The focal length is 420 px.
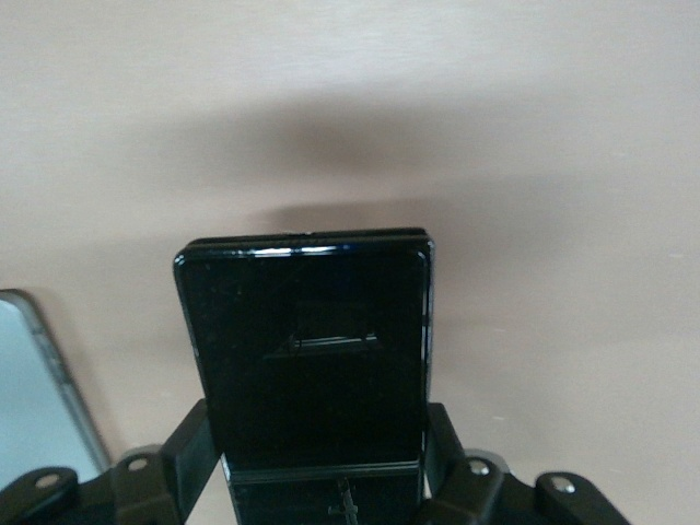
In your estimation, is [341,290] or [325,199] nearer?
[341,290]

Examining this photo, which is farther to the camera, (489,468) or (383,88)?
(383,88)

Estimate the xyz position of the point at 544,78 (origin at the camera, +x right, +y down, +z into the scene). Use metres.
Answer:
(0.074, -0.072, 0.163)

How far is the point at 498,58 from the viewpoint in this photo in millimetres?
161

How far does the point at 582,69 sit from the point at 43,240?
0.792 ft

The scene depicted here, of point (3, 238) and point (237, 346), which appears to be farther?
point (3, 238)

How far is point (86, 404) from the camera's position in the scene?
0.747 feet

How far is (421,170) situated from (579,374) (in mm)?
134

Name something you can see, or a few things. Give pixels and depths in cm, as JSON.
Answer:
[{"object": "black phone", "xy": [312, 350], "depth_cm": 12.5}]

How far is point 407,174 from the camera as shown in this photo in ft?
0.586

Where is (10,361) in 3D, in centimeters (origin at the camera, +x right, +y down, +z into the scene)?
(-17.1, 4.9, 21.0)

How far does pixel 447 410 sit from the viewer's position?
0.737 ft

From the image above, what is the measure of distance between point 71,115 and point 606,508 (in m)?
0.222

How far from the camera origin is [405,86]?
0.166 m

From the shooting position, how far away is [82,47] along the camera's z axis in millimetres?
163

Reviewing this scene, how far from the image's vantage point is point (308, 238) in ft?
0.381

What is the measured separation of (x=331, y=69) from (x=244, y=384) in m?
0.120

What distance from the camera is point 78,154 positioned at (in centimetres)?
17.8
